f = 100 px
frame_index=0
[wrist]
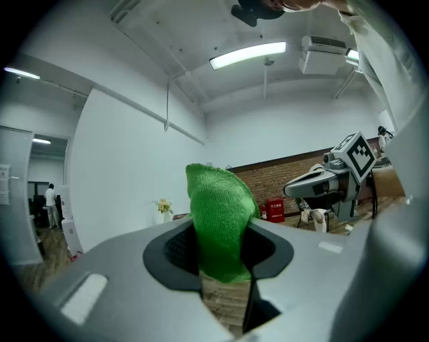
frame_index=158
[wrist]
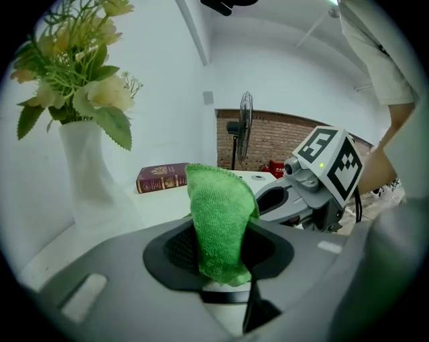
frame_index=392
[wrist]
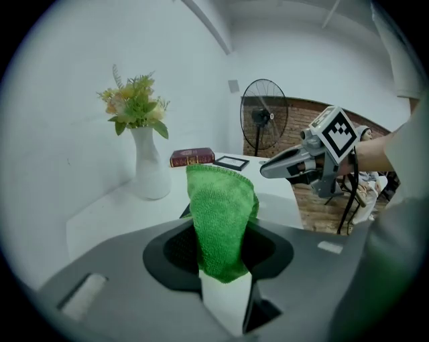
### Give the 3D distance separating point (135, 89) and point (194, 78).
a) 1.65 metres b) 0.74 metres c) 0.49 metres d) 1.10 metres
b

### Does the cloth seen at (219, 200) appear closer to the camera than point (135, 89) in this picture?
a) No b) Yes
b

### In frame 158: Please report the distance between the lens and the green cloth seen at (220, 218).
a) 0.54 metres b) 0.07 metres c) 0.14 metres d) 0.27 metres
b

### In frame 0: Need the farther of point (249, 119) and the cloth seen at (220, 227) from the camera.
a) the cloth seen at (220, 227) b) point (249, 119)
b

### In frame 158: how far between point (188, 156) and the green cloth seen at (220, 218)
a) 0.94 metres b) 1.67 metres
a

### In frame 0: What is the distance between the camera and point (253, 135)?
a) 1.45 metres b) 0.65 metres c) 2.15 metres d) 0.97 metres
c

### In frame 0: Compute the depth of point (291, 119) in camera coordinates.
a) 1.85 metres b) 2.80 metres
a

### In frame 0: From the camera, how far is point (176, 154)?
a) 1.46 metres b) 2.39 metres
a

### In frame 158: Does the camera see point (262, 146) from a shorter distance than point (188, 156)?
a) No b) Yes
a

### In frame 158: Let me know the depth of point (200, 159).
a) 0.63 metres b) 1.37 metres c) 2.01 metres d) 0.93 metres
b

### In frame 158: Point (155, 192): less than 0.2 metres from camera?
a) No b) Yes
a

